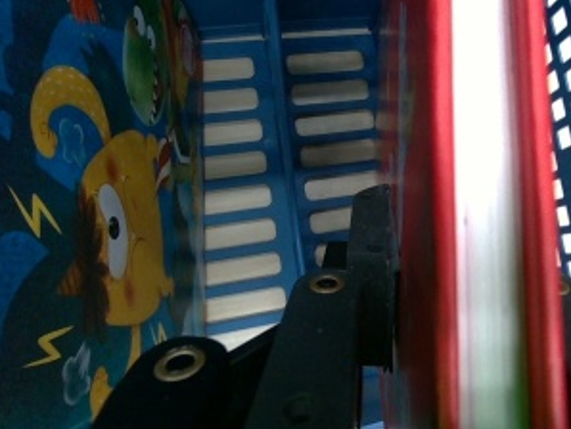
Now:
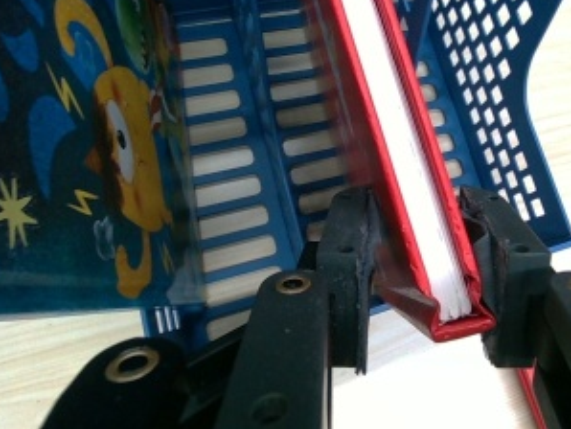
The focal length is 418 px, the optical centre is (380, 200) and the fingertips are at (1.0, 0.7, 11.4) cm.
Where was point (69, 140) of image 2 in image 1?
[36, 275]
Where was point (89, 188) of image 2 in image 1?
[60, 323]
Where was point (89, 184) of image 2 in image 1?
[61, 318]
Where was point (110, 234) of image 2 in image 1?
[86, 364]
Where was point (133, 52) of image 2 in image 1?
[140, 106]
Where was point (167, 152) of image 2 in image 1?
[174, 210]
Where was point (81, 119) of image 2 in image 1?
[57, 235]
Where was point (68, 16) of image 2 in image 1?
[50, 104]
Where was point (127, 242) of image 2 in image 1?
[109, 357]
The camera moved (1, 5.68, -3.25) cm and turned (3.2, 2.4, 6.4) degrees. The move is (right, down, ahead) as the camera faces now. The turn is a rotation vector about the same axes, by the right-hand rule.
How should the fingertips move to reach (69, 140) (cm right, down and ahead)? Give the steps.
In image 1: (36, 275)
Lens distortion: small
With the camera's turn undone = (36, 275) rotated by (-3.2, -2.4, -6.4) degrees = (13, 344)
Parallax in y = 344 - 140 = 204 px
Pixels from centre = 344 - 200 = 144 px
Depth = (focal length * move down - pixels from centre * move ahead) / parallax = (418 * 5.68 - 144 * (-3.25)) / 204 = (2374.24 - (-468)) / 204 = 2842.24 / 204 = 13.9 cm
Right of the camera ≈ -10.5 cm
Down from the camera ≈ -2.0 cm
From the fingertips = (right, down, depth) - fingertips = (-10.5, -2.0, 13.9) - (1.0, 0.7, 11.4) = (-11.5, -2.7, 2.5) cm
Between the fingers? no
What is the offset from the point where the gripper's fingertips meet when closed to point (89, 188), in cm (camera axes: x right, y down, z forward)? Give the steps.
In image 1: (60, 323)
Lens distortion: small
With the camera's turn undone = (60, 323) rotated by (-3.2, -2.4, -6.4) degrees = (42, 392)
Parallax in y = 392 - 188 = 204 px
Pixels from centre = 392 - 200 = 192 px
Depth = (focal length * move down - pixels from centre * move ahead) / parallax = (418 * 5.68 - 192 * (-3.25)) / 204 = (2374.24 - (-624)) / 204 = 2998.24 / 204 = 14.7 cm
Right of the camera ≈ -10.4 cm
Down from the camera ≈ -0.4 cm
From the fingertips = (right, down, depth) - fingertips = (-10.4, -0.4, 14.7) - (1.0, 0.7, 11.4) = (-11.4, -1.1, 3.3) cm
Between the fingers? no
